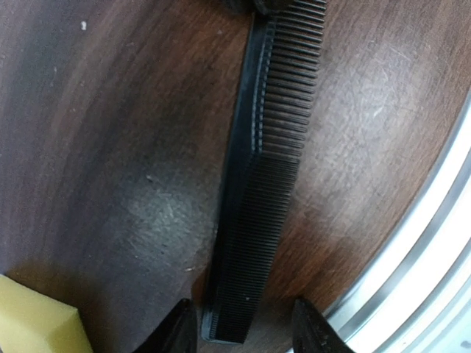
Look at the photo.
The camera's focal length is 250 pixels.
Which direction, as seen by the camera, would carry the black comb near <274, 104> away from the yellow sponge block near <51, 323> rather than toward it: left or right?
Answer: right
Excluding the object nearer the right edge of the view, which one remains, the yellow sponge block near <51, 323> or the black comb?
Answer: the yellow sponge block
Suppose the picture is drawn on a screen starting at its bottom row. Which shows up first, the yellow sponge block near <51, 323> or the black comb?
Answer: the yellow sponge block
